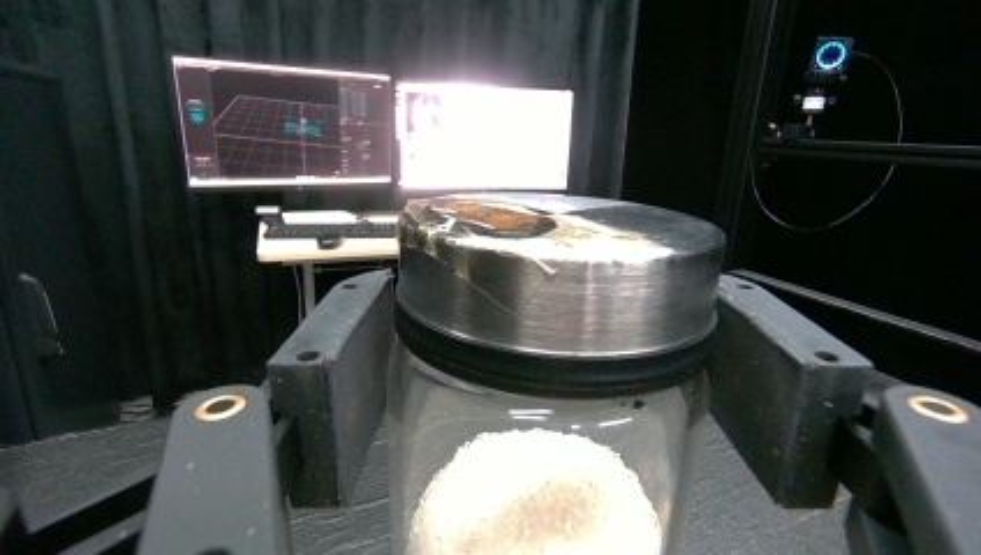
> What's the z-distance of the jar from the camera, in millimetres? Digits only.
69
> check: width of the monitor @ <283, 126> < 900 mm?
yes
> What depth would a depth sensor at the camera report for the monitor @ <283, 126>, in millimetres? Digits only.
1708
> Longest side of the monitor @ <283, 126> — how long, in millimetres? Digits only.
673
